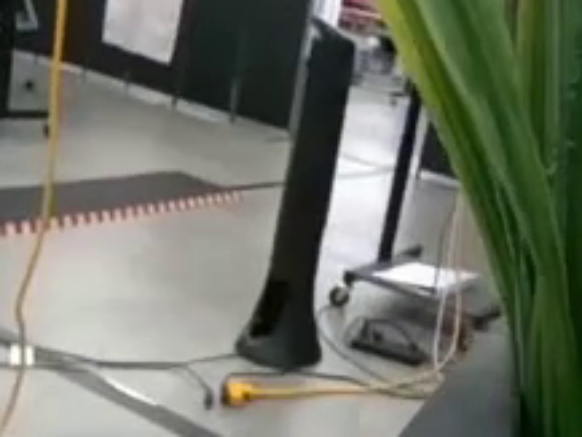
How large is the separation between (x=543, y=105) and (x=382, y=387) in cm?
260.2

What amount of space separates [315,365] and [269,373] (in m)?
0.17

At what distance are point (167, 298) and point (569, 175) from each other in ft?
9.88

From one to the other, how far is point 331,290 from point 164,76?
9.722ft

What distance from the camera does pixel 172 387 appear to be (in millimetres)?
2458

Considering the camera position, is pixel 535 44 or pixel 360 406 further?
pixel 360 406

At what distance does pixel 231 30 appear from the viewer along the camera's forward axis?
18.660 ft

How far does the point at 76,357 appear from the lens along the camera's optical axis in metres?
2.56

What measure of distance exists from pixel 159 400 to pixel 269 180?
244.0 cm

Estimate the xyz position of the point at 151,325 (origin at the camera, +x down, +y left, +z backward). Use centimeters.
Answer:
(33.6, 41.7, -282.0)

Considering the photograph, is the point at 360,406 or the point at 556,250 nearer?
the point at 556,250

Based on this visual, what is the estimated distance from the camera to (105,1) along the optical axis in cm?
588.4

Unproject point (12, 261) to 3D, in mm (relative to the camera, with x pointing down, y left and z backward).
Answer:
(146, 913, -3124)

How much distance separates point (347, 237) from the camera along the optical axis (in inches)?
144.44

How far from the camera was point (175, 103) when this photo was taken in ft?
19.41

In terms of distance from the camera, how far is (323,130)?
2532mm

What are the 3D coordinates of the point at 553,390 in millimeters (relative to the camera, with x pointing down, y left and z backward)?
(18, -27, -86)

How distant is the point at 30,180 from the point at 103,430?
205.5cm

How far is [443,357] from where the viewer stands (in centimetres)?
287.6

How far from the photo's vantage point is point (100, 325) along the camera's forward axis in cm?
276.8
